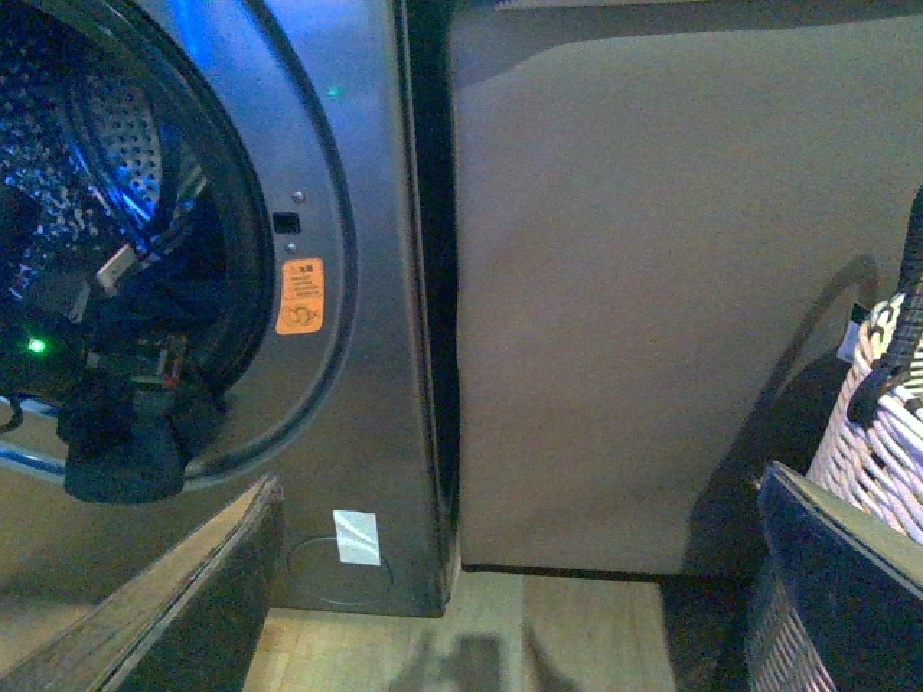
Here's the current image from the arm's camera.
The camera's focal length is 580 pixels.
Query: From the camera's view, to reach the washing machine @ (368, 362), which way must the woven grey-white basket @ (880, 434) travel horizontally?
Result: left
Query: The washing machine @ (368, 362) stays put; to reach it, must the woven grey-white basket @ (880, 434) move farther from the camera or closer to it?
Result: farther
